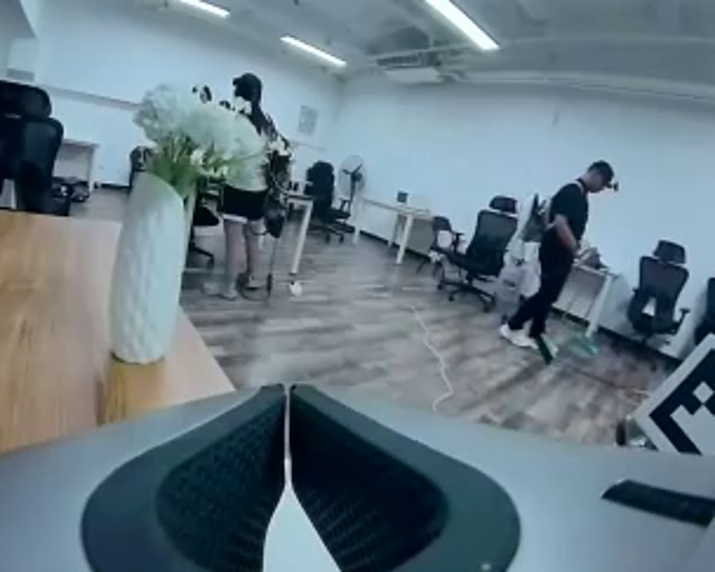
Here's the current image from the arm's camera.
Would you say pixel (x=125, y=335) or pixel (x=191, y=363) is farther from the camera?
Pixel (x=191, y=363)
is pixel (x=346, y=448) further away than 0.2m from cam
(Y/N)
N
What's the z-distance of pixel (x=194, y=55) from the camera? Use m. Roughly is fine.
4.4m
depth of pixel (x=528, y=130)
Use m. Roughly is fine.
4.4m
